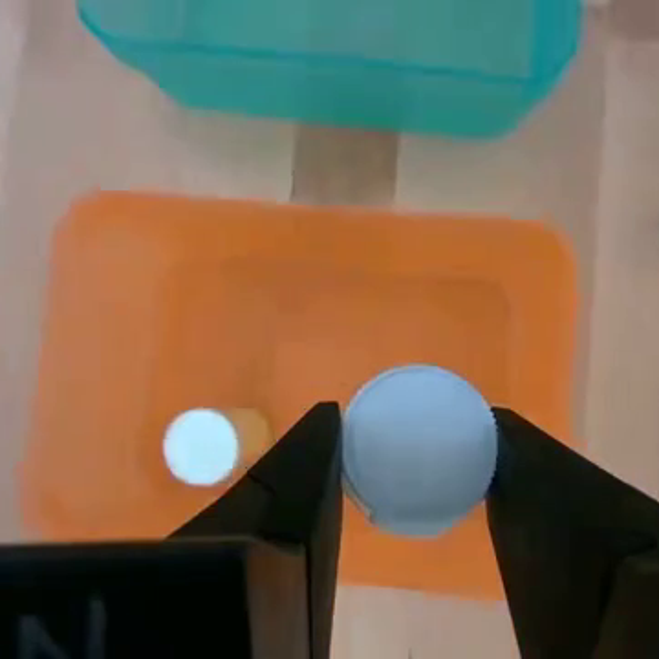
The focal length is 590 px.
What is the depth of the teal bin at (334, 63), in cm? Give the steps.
Physical size ≈ 16.5 cm
Edge pixels: (136, 68), (564, 68)
Size in pixels = 564 - 136 = 428 px
Depth = focal length · physical size / size in pixels = 590 · 16.5 / 428 = 22.7 cm
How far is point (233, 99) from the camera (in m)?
0.262
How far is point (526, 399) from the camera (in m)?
0.263
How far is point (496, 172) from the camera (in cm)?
27.4
